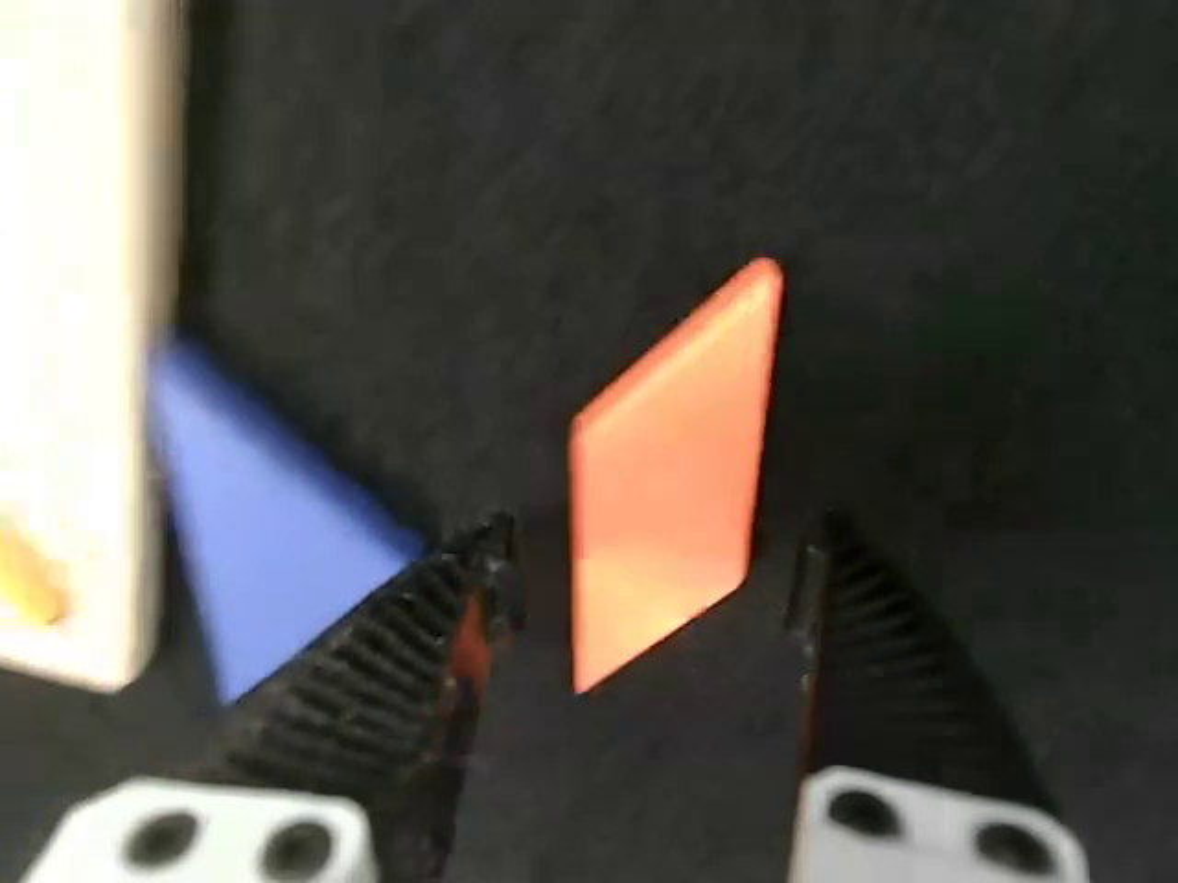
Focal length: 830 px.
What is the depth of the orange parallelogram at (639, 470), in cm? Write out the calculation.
True size ≈ 2.8 cm
Endpoints: (570, 462), (759, 486)
Apparent size = √((759 - 570)² + (486 - 462)²) = 191 px
Distance from the camera = focal length · true size / apparent size = 830 · 2.8 / 191 = 12.2 cm
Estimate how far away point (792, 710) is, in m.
0.148
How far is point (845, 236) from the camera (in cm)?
10.8
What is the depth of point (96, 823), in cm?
7.4
